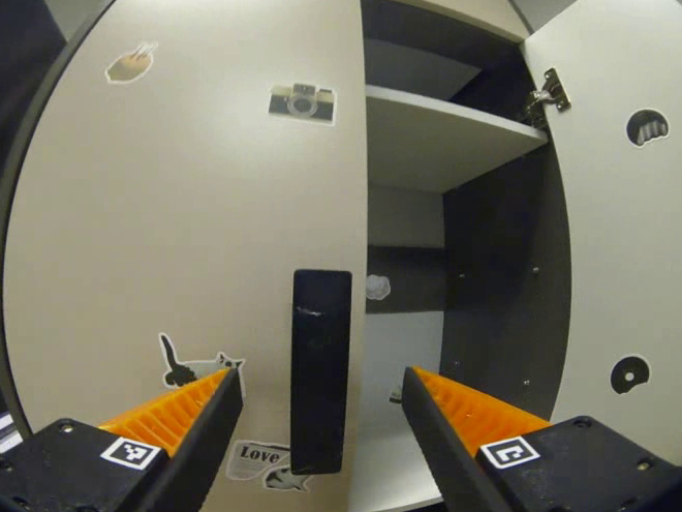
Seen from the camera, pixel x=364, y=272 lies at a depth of 208 mm.
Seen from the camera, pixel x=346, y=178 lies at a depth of 210 mm.
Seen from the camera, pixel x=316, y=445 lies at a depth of 157 mm.
